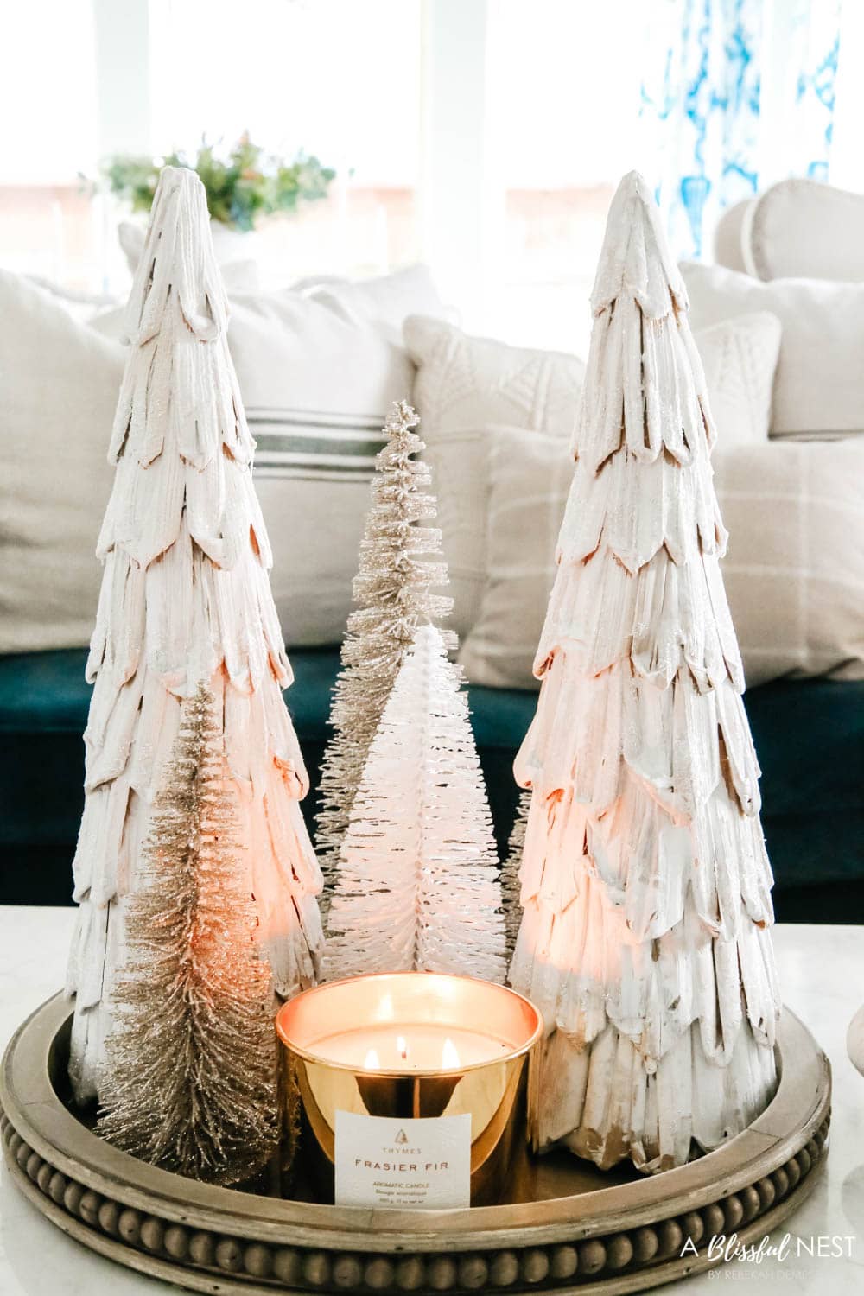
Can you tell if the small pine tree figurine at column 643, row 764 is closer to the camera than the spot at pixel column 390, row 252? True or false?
true
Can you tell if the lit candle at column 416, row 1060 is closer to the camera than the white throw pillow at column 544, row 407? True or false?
true
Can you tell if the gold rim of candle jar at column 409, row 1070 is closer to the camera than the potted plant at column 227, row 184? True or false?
true
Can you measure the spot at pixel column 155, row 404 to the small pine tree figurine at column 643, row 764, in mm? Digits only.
285
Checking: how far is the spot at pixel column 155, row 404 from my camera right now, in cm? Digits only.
82.3
